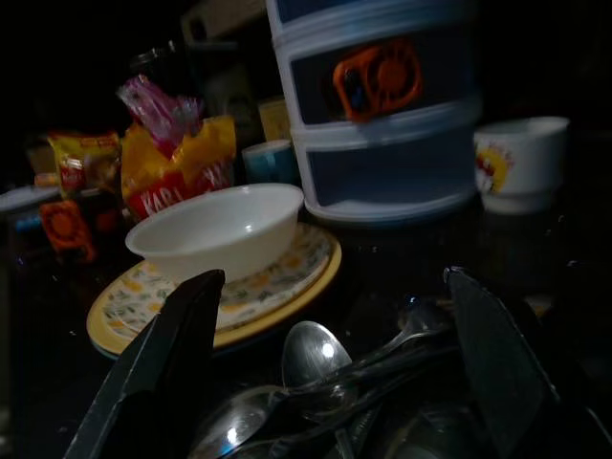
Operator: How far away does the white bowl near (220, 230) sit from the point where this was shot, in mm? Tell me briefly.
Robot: The white bowl near (220, 230) has a depth from the camera of 412 millimetres.
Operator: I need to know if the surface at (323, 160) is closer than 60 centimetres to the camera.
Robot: yes
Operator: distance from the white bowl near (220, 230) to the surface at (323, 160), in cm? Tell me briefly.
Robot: Going straight from the white bowl near (220, 230) to the surface at (323, 160) covers 15.0 centimetres.
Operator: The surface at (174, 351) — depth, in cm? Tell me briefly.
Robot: The surface at (174, 351) lies at roughly 7.3 centimetres from the camera.
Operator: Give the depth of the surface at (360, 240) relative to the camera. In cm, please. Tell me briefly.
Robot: The z-distance from the camera to the surface at (360, 240) is 42.8 centimetres.
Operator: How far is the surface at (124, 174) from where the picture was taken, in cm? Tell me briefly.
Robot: The distance between the lens and the surface at (124, 174) is 52.3 centimetres.
